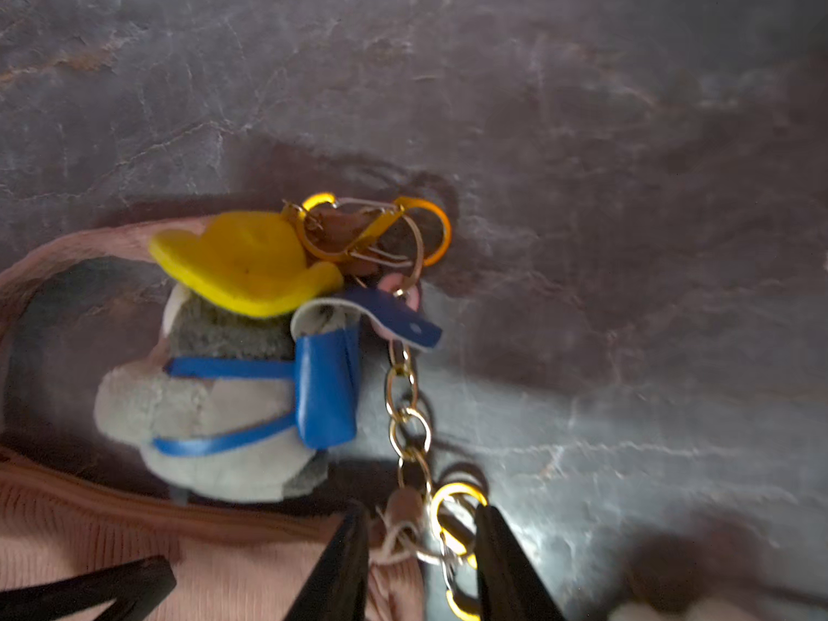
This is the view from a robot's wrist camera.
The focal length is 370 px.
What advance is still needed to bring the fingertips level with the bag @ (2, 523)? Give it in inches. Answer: Approximately 1.7in
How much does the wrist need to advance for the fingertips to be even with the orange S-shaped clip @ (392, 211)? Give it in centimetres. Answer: Approximately 7.8cm
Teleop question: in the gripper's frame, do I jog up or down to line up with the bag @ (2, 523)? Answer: Down
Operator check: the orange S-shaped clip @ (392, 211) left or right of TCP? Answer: Left
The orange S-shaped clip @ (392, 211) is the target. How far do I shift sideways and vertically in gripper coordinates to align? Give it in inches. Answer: Left by 0.4in; up by 2.4in
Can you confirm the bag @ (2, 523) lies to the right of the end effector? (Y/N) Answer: N
